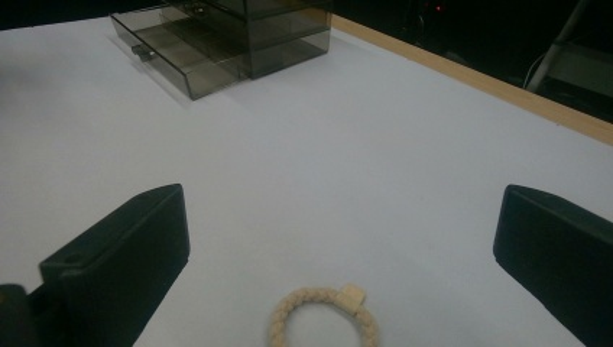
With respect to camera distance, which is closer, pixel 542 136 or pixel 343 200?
pixel 343 200

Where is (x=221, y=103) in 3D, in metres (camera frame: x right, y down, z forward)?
(-0.092, -0.076, 0.342)

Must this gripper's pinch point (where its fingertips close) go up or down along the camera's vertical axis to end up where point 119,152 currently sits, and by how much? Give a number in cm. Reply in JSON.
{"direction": "up", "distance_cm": 2.5}

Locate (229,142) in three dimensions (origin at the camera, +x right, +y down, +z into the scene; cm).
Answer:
(-7.2, -2.9, 29.2)

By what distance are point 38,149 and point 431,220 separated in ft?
1.094

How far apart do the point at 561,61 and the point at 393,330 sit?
65.75 inches

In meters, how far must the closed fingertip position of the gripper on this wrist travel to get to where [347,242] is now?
0.115

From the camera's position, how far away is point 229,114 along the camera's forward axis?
1.074 ft

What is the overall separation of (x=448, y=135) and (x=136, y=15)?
1.543 feet

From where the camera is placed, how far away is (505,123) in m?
0.334

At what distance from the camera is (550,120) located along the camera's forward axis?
354 mm

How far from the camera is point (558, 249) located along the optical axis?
7.1cm

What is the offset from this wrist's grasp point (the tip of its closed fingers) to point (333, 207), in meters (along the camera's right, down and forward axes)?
(0.012, 0.020, 0.128)

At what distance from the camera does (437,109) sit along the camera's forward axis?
0.351 m

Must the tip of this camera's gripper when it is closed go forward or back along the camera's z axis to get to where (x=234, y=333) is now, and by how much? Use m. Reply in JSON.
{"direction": "forward", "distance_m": 0.057}

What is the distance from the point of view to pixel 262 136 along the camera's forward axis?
11.90 inches

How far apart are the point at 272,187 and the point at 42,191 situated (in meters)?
0.174

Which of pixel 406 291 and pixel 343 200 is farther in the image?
pixel 343 200

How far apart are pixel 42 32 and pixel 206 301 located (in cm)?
50.5

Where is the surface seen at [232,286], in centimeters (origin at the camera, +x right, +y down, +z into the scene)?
(-4.5, 6.9, 18.9)

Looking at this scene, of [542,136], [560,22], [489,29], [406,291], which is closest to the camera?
[406,291]

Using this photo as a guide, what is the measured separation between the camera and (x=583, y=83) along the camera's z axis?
4.316 feet

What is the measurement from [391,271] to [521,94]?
14.43 inches

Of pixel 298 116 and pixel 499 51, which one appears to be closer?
pixel 298 116

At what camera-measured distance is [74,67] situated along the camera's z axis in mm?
386

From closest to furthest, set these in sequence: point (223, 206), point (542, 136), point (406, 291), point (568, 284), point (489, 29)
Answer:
point (568, 284)
point (406, 291)
point (223, 206)
point (542, 136)
point (489, 29)

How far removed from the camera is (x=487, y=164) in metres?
0.286
